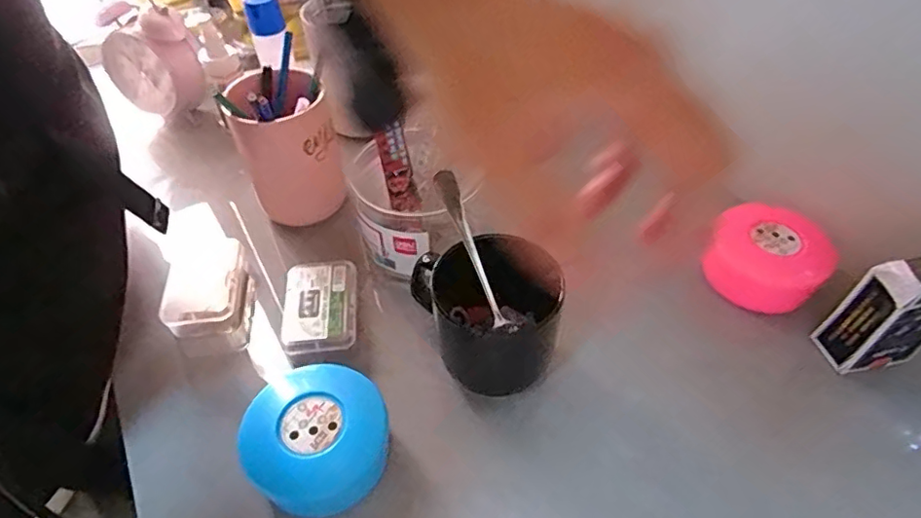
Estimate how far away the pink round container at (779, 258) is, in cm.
47.9
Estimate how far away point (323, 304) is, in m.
0.445
